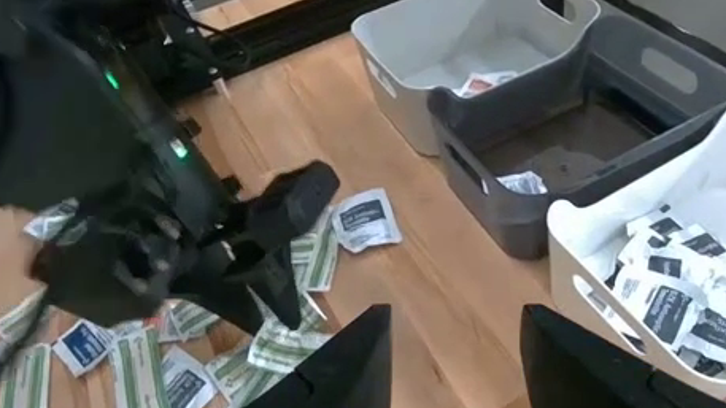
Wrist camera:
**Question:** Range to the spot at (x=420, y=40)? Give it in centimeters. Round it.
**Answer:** Somewhere near 52 cm.

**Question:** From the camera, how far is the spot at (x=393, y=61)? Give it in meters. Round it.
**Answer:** That's 0.53 m.

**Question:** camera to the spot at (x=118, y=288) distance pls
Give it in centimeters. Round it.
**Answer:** Approximately 25 cm.

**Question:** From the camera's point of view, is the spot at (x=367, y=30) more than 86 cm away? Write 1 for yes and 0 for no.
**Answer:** 0

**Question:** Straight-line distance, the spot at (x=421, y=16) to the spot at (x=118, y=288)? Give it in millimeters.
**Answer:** Close to 382 mm.

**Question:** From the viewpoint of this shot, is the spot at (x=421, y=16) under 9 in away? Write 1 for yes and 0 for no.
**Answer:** 0

